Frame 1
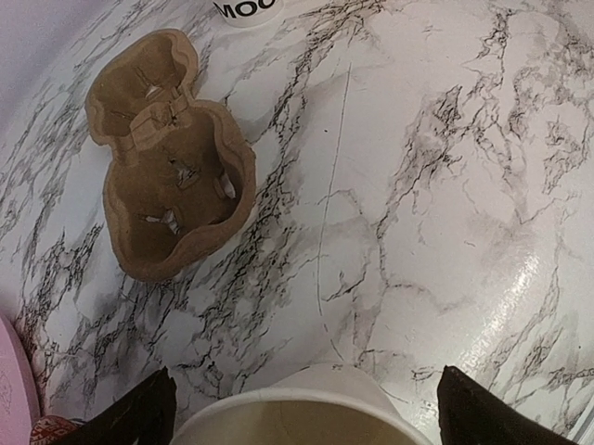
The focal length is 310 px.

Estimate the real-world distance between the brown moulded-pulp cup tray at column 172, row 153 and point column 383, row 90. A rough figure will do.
Around 16 cm.
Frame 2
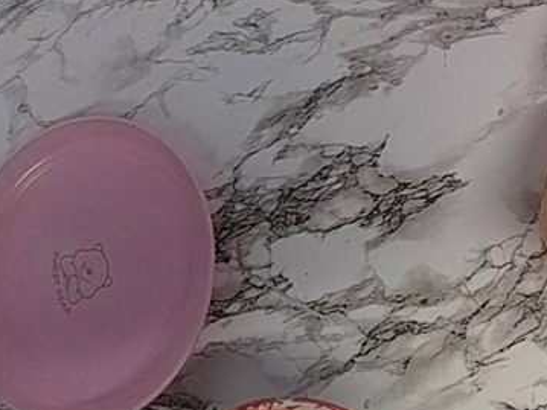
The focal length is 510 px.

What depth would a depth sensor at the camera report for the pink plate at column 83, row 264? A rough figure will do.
About 33 cm from the camera.
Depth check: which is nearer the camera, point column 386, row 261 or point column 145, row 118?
Point column 386, row 261 is closer to the camera.
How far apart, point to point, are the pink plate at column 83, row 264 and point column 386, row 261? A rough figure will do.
Estimated: 19 cm.
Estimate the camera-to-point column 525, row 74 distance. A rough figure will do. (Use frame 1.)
19 cm or so.
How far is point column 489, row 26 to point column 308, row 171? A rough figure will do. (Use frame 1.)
About 22 cm apart.
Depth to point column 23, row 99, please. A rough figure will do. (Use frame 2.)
The camera is 39 cm from point column 23, row 99.
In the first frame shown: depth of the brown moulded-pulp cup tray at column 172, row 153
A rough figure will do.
The brown moulded-pulp cup tray at column 172, row 153 sits about 20 cm away.
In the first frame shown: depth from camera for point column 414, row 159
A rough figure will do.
19 cm from the camera.
